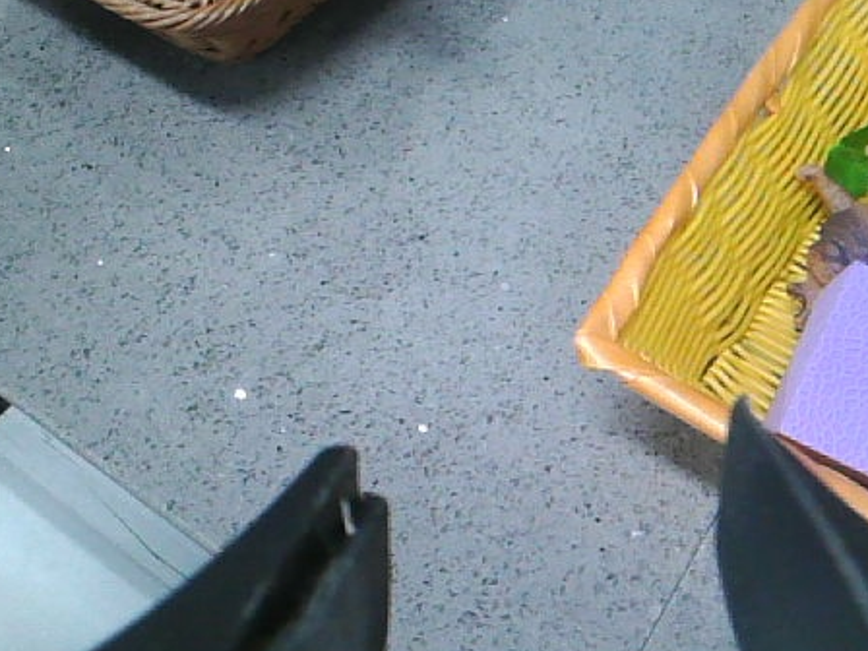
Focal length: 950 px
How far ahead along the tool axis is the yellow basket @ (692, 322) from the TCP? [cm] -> 22cm
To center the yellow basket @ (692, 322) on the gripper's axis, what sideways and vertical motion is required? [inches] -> right 2in / down 3in
